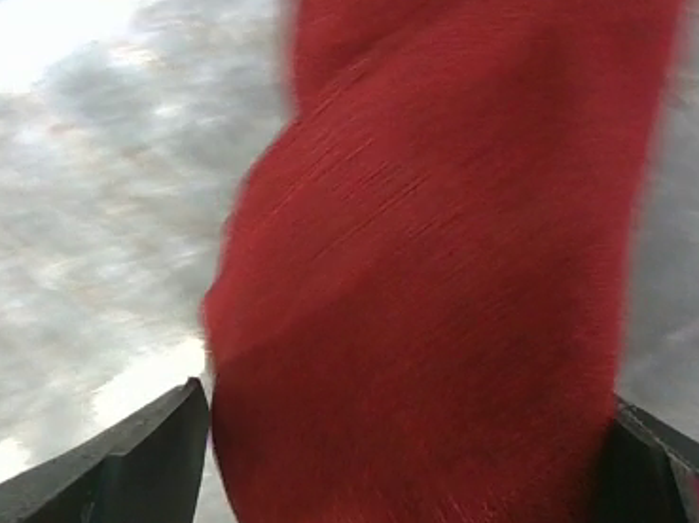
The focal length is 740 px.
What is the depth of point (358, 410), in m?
0.126
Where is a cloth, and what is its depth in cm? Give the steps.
Position in the image: (415, 298)
Edges: (224, 251), (622, 319)
Size in the image = √((622 - 224)² + (319 - 251)²) = 404 px
Physical size ≈ 7.3 cm
Depth = focal length × physical size / size in the image = 740 × 7.3 / 404 = 13.4 cm
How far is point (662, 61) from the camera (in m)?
0.132
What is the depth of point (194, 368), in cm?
16.9
